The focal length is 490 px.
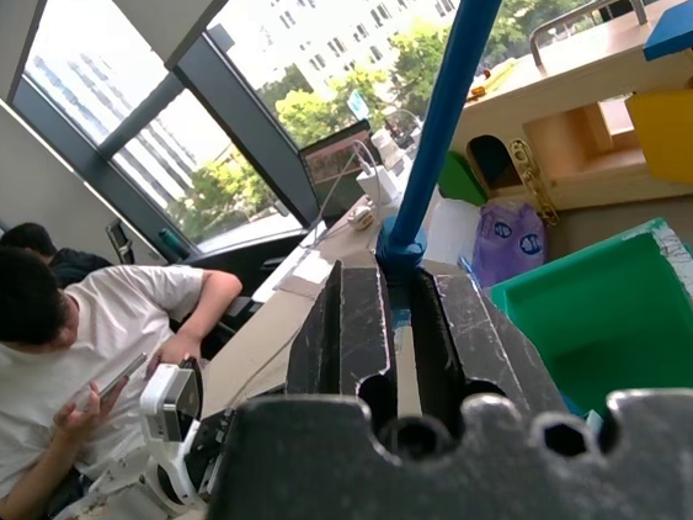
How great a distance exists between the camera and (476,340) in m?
0.072

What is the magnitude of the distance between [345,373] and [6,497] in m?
1.292

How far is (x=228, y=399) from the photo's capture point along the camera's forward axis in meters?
0.654

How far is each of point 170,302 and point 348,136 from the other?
627 mm

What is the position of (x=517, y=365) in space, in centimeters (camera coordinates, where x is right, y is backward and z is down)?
(2.5, -6.9, 1.5)

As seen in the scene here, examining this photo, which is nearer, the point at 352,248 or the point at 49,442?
the point at 352,248

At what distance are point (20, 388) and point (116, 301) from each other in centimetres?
26.4

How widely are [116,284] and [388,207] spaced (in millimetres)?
783

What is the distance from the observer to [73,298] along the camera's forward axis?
1.125 m

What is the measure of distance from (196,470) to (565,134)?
0.455 m

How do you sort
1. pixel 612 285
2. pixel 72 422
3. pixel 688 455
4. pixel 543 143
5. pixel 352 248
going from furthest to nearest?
1. pixel 72 422
2. pixel 352 248
3. pixel 543 143
4. pixel 612 285
5. pixel 688 455

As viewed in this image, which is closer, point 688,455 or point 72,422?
point 688,455

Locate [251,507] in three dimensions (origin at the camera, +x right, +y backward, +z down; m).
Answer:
(-0.010, -0.049, 0.025)

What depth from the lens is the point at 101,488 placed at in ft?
1.313

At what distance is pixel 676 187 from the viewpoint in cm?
39.6

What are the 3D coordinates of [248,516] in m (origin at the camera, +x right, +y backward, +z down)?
(-0.010, -0.048, 0.026)

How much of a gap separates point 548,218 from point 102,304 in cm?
103.9

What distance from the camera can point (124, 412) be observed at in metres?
1.102

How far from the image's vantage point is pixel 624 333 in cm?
34.2

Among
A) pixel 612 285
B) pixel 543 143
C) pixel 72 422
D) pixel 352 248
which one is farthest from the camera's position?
pixel 72 422

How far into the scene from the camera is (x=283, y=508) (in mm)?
49

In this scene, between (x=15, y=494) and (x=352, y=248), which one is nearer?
(x=352, y=248)

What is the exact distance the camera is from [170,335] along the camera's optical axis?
1.237 metres
